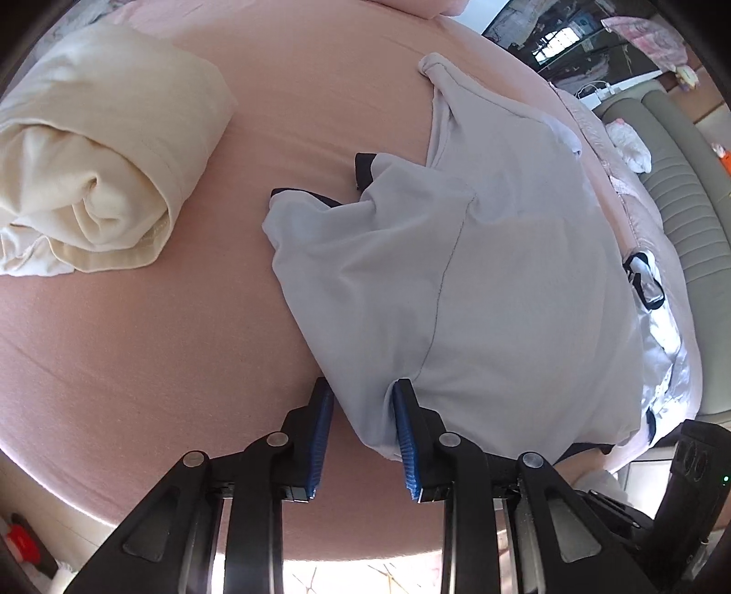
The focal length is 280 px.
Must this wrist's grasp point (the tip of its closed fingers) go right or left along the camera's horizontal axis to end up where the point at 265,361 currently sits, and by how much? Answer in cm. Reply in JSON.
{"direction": "left", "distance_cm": 4.2}

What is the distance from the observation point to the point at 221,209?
0.418 feet

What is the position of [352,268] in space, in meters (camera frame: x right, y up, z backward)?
(-0.004, 0.019, -0.123)

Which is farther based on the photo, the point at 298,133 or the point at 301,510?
the point at 298,133

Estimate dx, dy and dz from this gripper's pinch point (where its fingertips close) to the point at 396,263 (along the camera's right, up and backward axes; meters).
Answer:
(0.017, 0.058, 0.000)

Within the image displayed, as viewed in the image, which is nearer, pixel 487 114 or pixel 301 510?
pixel 301 510

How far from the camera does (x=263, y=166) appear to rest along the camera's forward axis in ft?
0.470

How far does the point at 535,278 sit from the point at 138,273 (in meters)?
0.232

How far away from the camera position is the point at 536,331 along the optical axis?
153 mm

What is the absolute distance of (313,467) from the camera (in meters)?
0.070

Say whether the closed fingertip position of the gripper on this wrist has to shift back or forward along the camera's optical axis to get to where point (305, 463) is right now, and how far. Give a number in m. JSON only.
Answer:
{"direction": "back", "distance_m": 0.061}

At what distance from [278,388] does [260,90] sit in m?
0.221

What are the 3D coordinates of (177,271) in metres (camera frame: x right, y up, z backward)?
(-0.087, 0.019, -0.112)

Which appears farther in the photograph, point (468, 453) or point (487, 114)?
point (487, 114)

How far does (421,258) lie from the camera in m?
0.136

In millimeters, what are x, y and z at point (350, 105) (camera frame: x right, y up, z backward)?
(-9, 170, -186)

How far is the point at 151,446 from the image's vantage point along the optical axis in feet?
0.286

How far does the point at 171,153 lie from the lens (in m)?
0.074

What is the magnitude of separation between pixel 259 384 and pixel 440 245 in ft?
0.361

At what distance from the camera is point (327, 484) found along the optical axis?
0.109 metres

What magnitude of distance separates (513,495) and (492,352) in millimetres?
92

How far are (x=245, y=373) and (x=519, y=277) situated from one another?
0.539 feet

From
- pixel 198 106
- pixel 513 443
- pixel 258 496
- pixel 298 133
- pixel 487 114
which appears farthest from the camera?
pixel 487 114

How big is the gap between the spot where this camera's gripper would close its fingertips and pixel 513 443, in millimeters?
101

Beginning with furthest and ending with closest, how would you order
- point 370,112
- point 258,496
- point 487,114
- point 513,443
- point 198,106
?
point 487,114 > point 370,112 > point 513,443 > point 198,106 > point 258,496

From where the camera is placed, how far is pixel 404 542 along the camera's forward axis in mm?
111

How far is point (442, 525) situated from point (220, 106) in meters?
0.260
